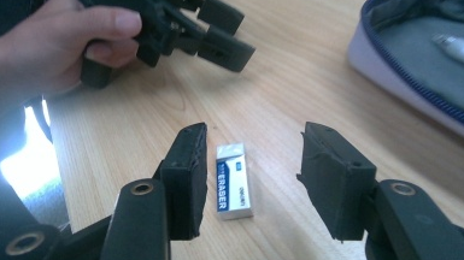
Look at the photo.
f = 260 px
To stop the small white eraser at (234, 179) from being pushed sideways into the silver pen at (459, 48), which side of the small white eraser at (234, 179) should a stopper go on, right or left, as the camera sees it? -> Right
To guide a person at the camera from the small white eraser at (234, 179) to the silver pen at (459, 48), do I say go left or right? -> Right
